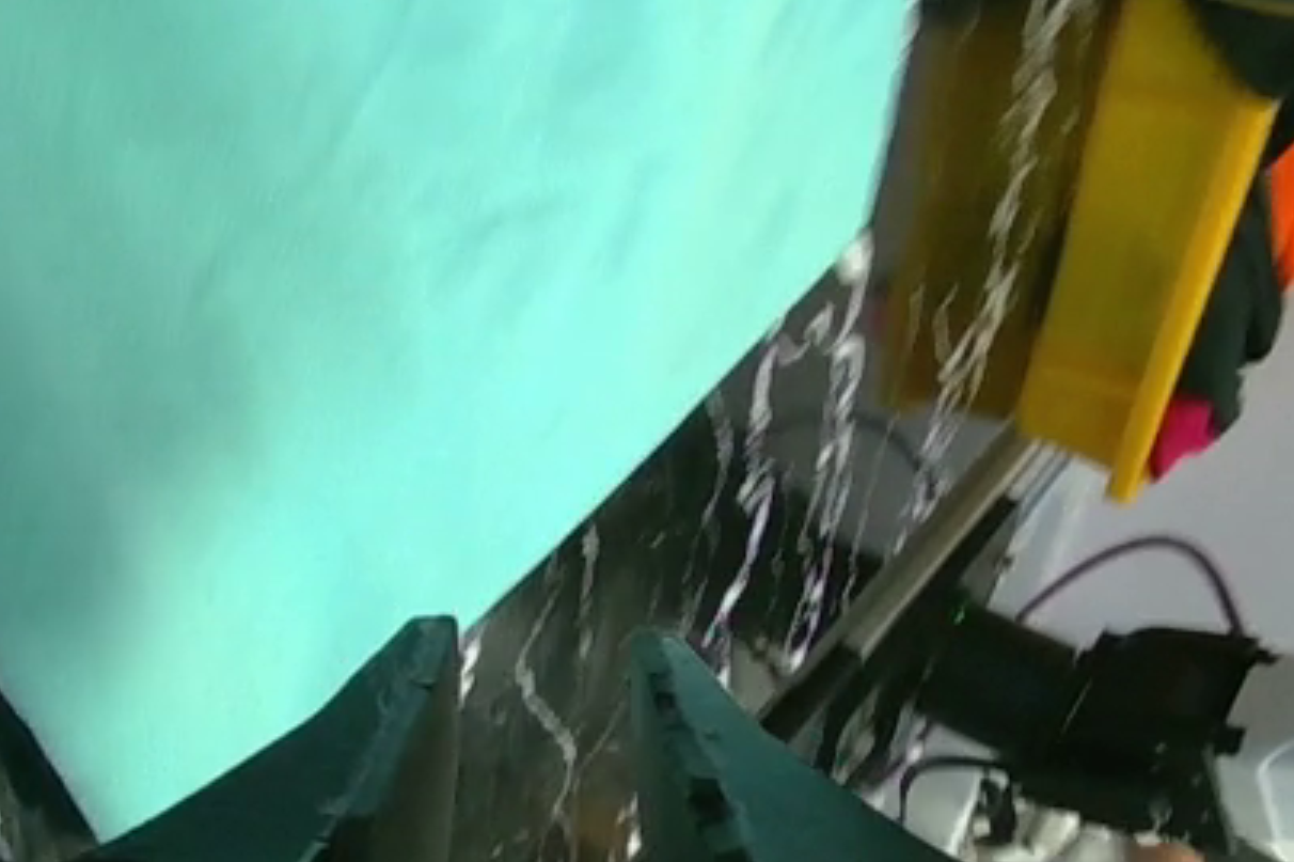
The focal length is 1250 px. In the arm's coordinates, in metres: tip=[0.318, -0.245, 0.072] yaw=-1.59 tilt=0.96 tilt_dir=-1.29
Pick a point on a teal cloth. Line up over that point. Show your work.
Teal cloth: at (251, 145)
Spot straight below the gripper: (230, 496)
Offset right in the image ≈ 0.010 m
Offset up in the image ≈ 0.048 m
Image right, in the arm's axes = (cos(yaw), sin(yaw)) = (cos(-1.59), sin(-1.59)) = (-0.019, -1.000)
Image up, in the arm's axes = (-sin(yaw), cos(yaw)) = (1.000, -0.019)
Move = offset right × image right + offset up × image up = 0.010 × (-0.019, -1.000) + 0.048 × (1.000, -0.019) = (0.048, -0.011) m
New position = tip + move = (0.318, -0.245) + (0.048, -0.011) = (0.366, -0.256) m
Distance to move = √(0.048² + (-0.011)²) = 0.049 m
Lined up already (within 0.02 m)? 0.049 ≥ 0.02, so no
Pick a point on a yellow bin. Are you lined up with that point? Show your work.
Yellow bin: at (1177, 139)
Spot straight below the gripper: (230, 496)
Offset right in the image ≈ 0.419 m
Offset up in the image ≈ -0.057 m (measured parallel to the ground, though from here the point appears above the landing spot)
Image right, in the arm's axes = (cos(yaw), sin(yaw)) = (cos(-1.59), sin(-1.59)) = (-0.019, -1.000)
Image up, in the arm's axes = (-sin(yaw), cos(yaw)) = (1.000, -0.019)
Move = offset right × image right + offset up × image up = 0.419 × (-0.019, -1.000) + (-0.057) × (1.000, -0.019) = (-0.065, -0.418) m
New position = tip + move = (0.318, -0.245) + (-0.065, -0.418) = (0.253, -0.663) m
Distance to move = √((-0.065)² + (-0.418)²) = 0.423 m
Lined up (within 0.02 m)? 0.423 ≥ 0.02, so no
